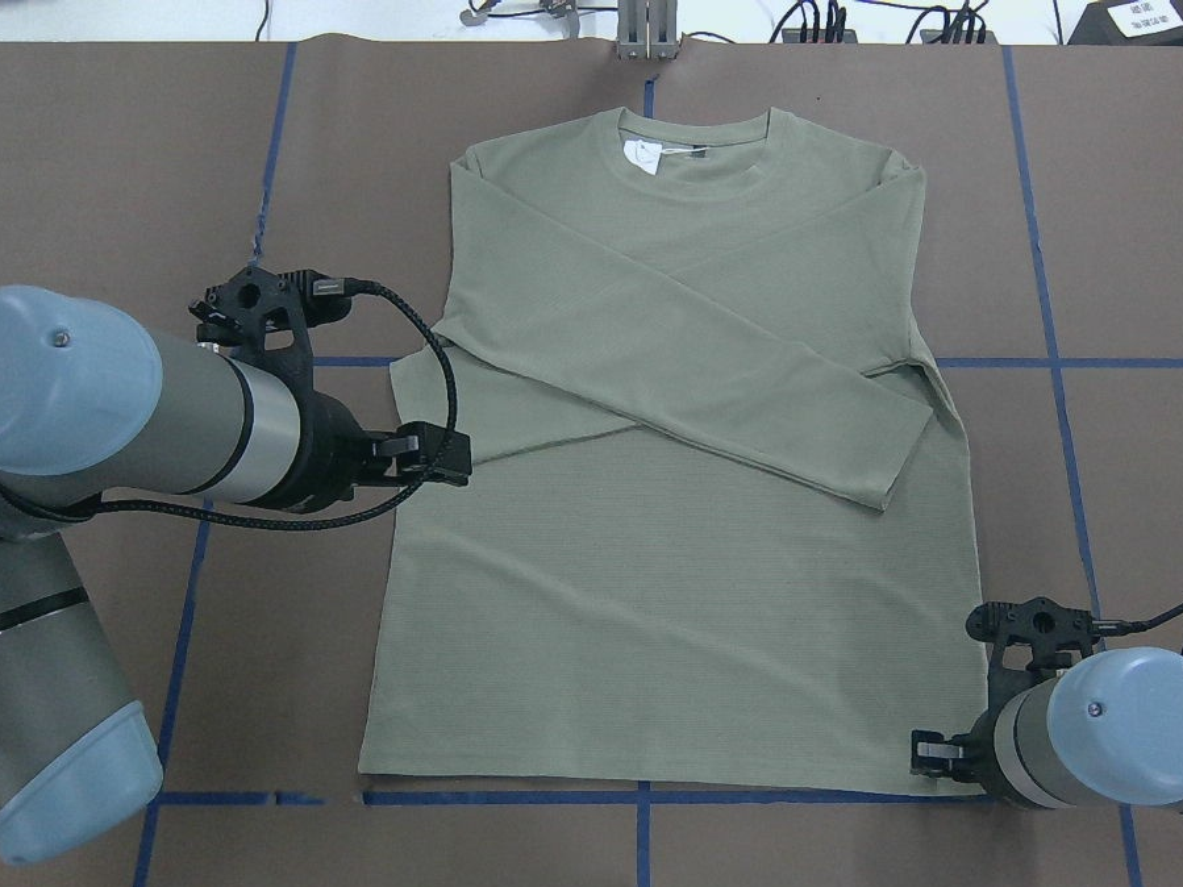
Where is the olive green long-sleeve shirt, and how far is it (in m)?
(688, 454), 0.865 m
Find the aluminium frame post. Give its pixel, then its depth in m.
(646, 29), 0.991 m
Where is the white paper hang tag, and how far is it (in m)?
(641, 153), 0.982 m
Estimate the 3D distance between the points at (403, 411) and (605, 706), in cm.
33.5
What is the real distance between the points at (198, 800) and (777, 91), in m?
0.899
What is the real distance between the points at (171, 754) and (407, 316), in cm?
44.5
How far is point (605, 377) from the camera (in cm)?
88.4
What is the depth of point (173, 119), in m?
0.995
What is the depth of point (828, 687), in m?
0.786
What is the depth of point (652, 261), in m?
0.935
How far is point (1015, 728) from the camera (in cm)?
55.7
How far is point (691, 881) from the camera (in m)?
0.736
